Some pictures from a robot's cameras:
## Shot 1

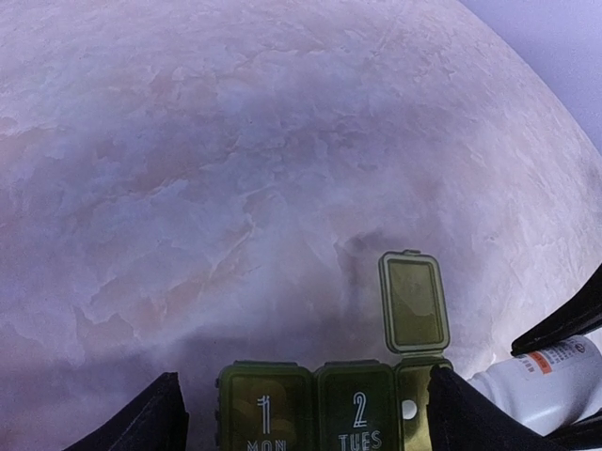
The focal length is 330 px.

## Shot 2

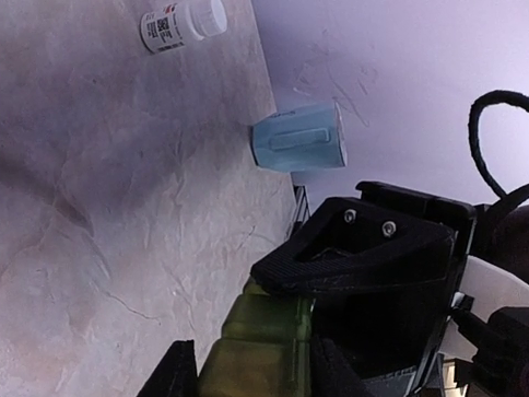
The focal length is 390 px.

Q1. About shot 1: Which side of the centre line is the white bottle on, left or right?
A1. right

